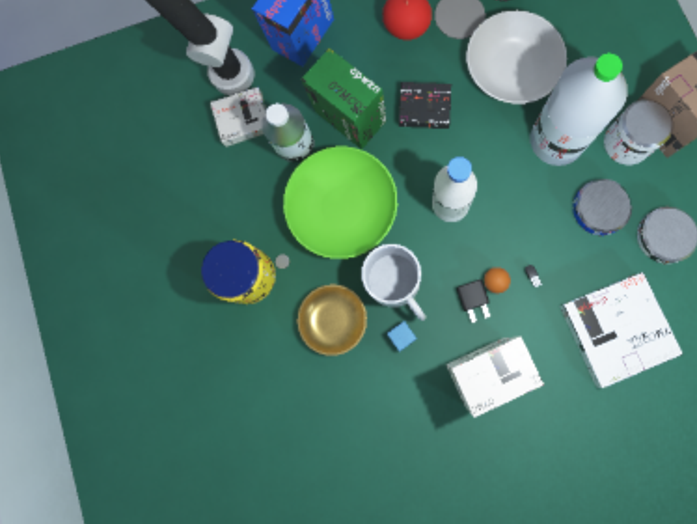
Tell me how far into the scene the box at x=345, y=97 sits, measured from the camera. Roughly 0.983 m.
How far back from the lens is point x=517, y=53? Roughly 1.116 m from the viewpoint.
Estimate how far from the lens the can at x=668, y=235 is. It's 1.031 m away.
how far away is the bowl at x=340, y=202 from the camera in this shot It's about 1.116 m away.
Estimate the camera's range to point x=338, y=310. Looks like 1.098 m.
